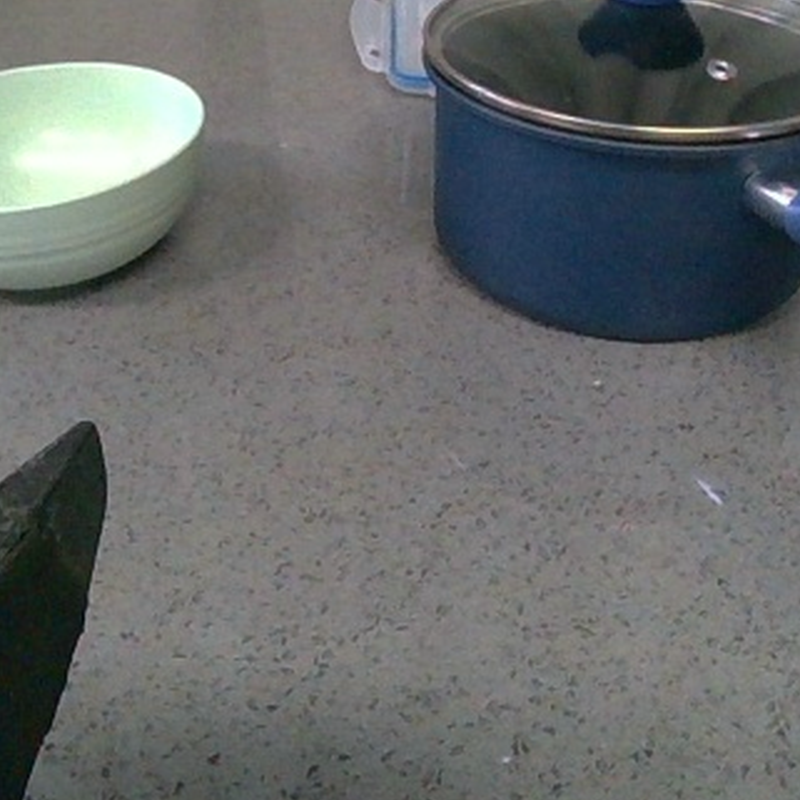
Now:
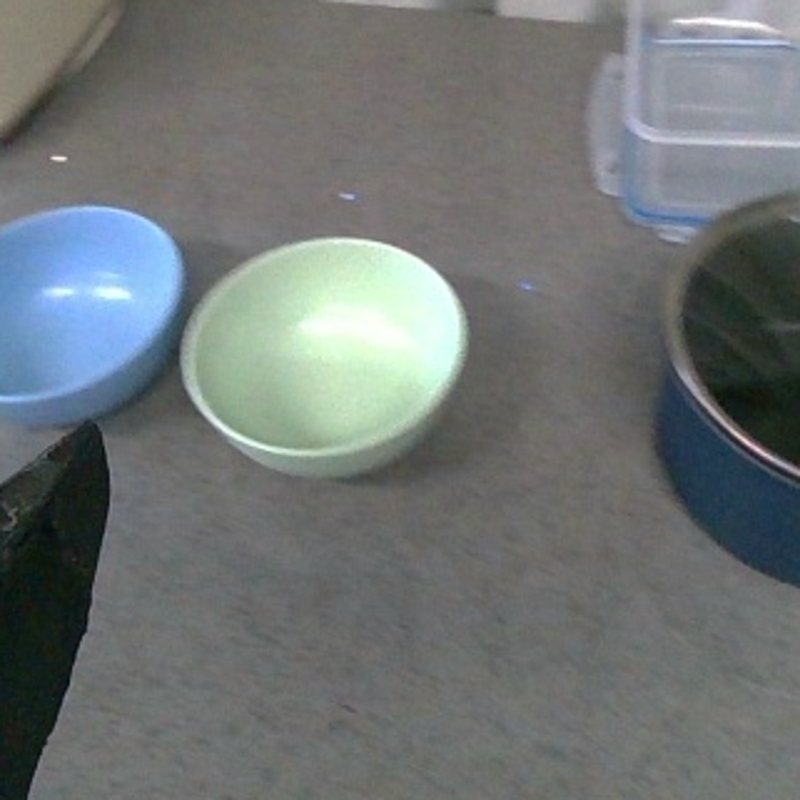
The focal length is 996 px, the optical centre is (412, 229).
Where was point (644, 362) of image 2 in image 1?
[421, 187]
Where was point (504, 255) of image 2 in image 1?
[262, 126]
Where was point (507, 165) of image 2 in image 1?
[265, 68]
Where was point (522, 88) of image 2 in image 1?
[281, 19]
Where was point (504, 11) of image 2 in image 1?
out of view
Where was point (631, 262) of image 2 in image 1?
[401, 124]
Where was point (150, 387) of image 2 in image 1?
out of view
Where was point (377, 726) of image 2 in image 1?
hidden
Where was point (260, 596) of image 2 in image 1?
out of view
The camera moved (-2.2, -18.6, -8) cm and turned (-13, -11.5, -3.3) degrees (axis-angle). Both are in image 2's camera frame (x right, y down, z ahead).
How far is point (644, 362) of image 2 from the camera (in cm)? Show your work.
In image 1: (421, 187)
Lens distortion: small
Corrected for the turn = (421, 187) rotated by (13, 11.5, 3.3) degrees = (638, -43)
Disparity in y = -43 − 362 = -405 px
Pixels from centre = -43 − 229 = -272 px
Depth = (focal length × move down − pixels from centre × move ahead) ÷ disparity = (996 × (-18.6) − (-272) × (-8)) ÷ (-405) = (-18525.6 − 2176) ÷ (-405) = -20701.6 ÷ (-405) = 51.1 cm
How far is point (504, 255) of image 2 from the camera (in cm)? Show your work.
In image 1: (262, 126)
Lens distortion: small
Corrected for the turn = (262, 126) rotated by (13, 11.5, 3.3) degrees = (474, -114)
Disparity in y = -114 − 255 = -369 px
Pixels from centre = -114 − 229 = -343 px
Depth = (focal length × move down − pixels from centre × move ahead) ÷ disparity = (996 × (-18.6) − (-343) × (-8)) ÷ (-369) = (-18525.6 − 2744) ÷ (-369) = -21269.6 ÷ (-369) = 57.6 cm
